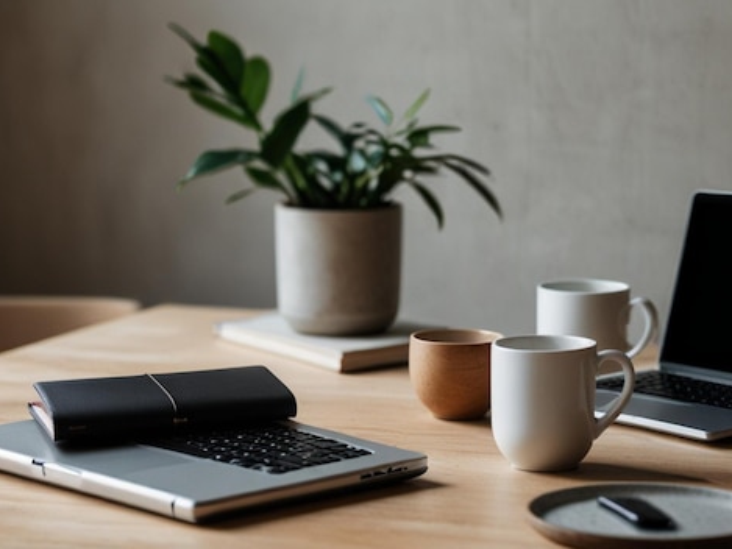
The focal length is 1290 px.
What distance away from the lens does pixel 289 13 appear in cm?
248

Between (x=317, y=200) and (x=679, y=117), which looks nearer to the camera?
(x=317, y=200)

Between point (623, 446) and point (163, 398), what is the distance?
1.43 feet

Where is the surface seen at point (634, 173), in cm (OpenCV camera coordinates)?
(47, -18, 225)

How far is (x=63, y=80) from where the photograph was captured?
8.64 feet

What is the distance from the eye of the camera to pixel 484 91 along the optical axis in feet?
7.70

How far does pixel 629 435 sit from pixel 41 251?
5.73ft

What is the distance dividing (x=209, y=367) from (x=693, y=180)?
100 cm

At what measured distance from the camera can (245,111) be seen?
1.70 meters

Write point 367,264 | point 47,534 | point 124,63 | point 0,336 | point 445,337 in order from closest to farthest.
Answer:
point 47,534
point 445,337
point 367,264
point 0,336
point 124,63

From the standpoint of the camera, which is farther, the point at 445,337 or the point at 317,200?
the point at 317,200

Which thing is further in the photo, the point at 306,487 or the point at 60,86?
the point at 60,86

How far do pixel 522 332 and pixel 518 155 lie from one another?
13.1 inches

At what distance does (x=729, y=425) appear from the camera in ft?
4.04

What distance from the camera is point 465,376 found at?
1.31 meters

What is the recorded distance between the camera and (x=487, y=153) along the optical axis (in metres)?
2.36

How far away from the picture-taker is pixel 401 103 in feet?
7.92

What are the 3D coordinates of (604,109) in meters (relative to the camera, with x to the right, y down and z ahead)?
(0.42, -0.29, 2.26)

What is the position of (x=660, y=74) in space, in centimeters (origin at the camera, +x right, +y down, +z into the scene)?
(51, -34, 220)

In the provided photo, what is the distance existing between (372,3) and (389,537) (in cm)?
162

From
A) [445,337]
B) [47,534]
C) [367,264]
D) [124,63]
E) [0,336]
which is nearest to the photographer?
[47,534]

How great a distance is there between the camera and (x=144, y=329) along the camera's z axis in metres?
1.90

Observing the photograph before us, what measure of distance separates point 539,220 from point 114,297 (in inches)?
36.4
